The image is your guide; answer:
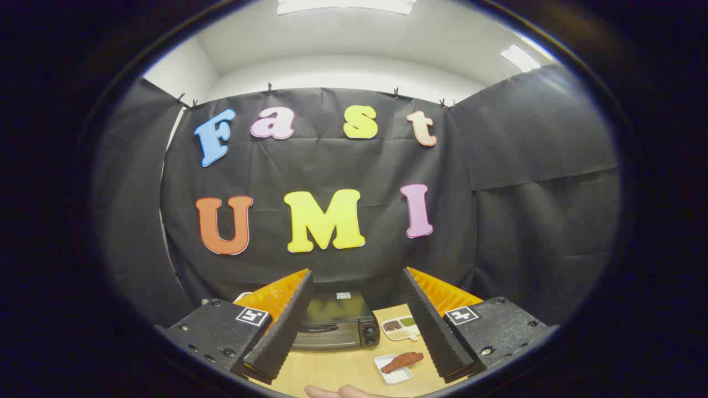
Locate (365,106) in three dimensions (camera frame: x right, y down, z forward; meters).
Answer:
(0.041, -0.640, 0.906)

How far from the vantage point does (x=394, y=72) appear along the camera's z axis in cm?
106.3

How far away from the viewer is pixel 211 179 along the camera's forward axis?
24.95 inches

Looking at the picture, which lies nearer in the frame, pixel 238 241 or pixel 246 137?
pixel 238 241

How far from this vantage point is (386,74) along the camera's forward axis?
1.039 meters

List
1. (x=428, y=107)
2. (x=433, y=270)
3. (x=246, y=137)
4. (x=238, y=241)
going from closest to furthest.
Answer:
(x=238, y=241) < (x=246, y=137) < (x=433, y=270) < (x=428, y=107)

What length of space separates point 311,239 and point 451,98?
5.333 ft

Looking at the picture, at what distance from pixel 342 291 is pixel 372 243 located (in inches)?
11.79

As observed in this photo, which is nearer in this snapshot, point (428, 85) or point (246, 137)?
point (246, 137)

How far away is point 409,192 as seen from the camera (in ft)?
2.828

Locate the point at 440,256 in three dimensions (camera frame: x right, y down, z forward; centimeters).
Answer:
(44.6, 34.3, 86.6)

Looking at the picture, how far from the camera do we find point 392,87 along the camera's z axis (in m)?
1.017

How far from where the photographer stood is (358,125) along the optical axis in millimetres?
876

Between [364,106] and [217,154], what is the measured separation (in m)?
0.871

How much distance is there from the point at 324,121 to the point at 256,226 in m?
0.682

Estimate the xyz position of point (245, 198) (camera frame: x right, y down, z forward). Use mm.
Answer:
(-507, -19, 683)

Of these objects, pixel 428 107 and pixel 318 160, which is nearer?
pixel 318 160

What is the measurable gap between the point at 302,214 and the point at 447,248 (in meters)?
0.795

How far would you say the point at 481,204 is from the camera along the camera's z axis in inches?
34.79

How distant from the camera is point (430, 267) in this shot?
2.771 ft

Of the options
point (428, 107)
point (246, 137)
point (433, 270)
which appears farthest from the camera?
point (428, 107)

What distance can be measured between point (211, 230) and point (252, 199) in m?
0.287

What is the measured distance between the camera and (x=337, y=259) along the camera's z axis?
74.2 cm
